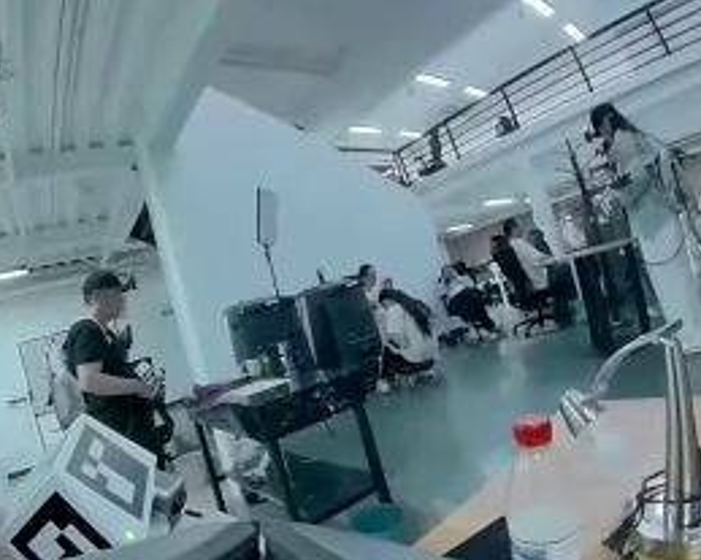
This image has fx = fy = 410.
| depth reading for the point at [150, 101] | 269 cm |
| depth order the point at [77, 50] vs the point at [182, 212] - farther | The point at [182, 212] |
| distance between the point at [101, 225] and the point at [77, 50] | 266 cm |
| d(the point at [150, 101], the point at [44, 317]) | 285 cm |
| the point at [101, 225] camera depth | 418 cm |
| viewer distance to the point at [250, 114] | 383 cm |
